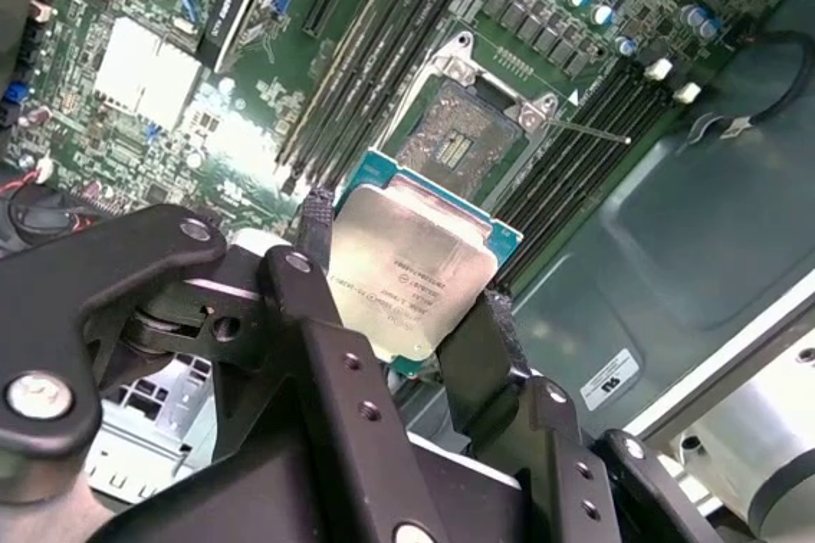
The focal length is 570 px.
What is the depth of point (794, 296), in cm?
18.8
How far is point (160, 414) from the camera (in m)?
0.337
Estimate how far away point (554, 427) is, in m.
0.107
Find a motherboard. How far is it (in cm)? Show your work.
Location: (229, 95)
Edge pixels: (16, 126), (666, 126)
Size in the image = 666 - 16 = 650 px
Actual size ≈ 35.5 cm
Distance = focal length * actual size / size in the image = 570 * 35.5 / 650 = 31.1 cm
